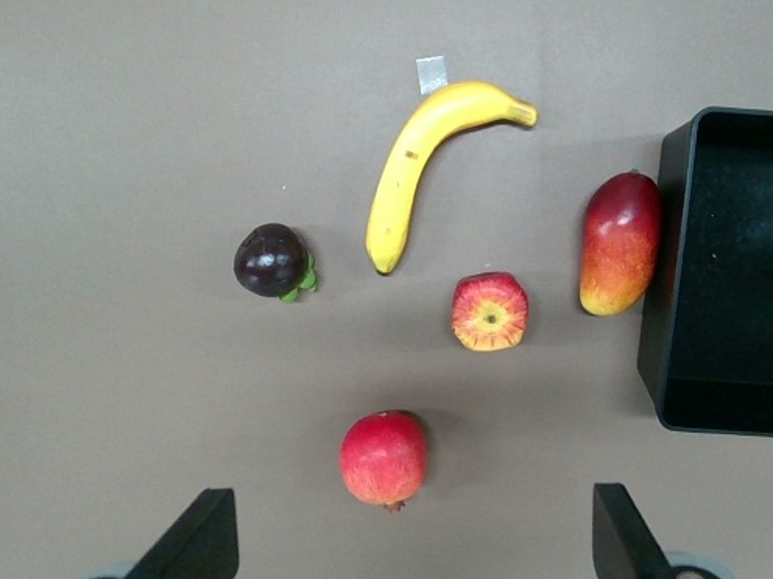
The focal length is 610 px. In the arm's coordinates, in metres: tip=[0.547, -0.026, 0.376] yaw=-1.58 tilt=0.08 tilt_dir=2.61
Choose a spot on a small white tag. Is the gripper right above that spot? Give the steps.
Small white tag: pixel (432, 75)
Where the gripper would land: (461, 280)
Gap right in the image ≈ -0.024 m
Gap up in the image ≈ 0.173 m
Image right, in the arm's axes = (cos(yaw), sin(yaw)) = (cos(-1.58), sin(-1.58)) = (-0.009, -1.000)
Image up, in the arm's axes = (-sin(yaw), cos(yaw)) = (1.000, -0.009)
Move = gap right × image right + gap up × image up = -0.024 × (-0.009, -1.000) + 0.173 × (1.000, -0.009) = (0.173, 0.022) m
Goal = tip + move = (0.547, -0.026) + (0.173, 0.022) = (0.720, -0.004) m
Distance to move = √(0.173² + 0.022²) = 0.174 m
Lined up (within 0.02 m)? 0.174 ≥ 0.02, so no
